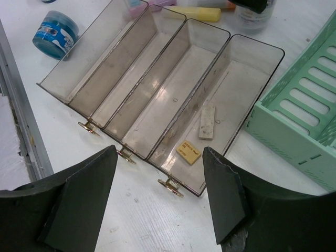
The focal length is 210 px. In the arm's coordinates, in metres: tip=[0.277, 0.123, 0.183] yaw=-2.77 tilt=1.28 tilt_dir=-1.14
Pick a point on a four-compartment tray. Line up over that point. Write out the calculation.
Four-compartment tray: pixel (152, 94)
Where the gripper would land: (184, 182)
Gap right in the image ≈ -0.052 m
Gap up in the image ≈ 0.147 m
Image right, in the arm's axes = (cos(yaw), sin(yaw)) = (cos(-2.77), sin(-2.77)) = (-0.932, -0.363)
Image up, in the arm's axes = (-sin(yaw), cos(yaw)) = (0.363, -0.932)
Move = gap right × image right + gap up × image up = -0.052 × (-0.932, -0.363) + 0.147 × (0.363, -0.932) = (0.102, -0.118) m
New position = tip + move = (0.277, 0.123) + (0.102, -0.118) = (0.379, 0.005) m
Length of the move = √(0.102² + (-0.118)²) = 0.156 m
Lined up already (within 0.02 m)? 0.156 ≥ 0.02, so no
